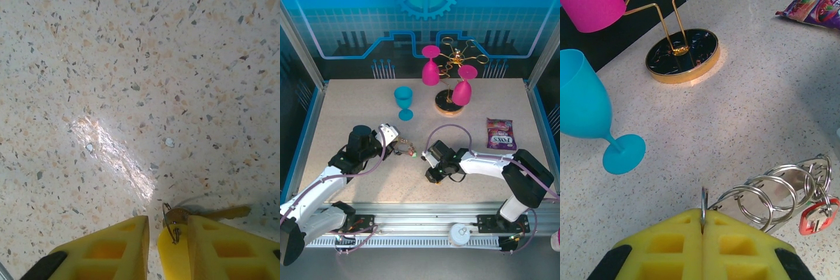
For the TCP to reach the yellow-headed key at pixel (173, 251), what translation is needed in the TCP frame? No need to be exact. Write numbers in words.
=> zero centimetres to the right, one centimetre down, zero centimetres back
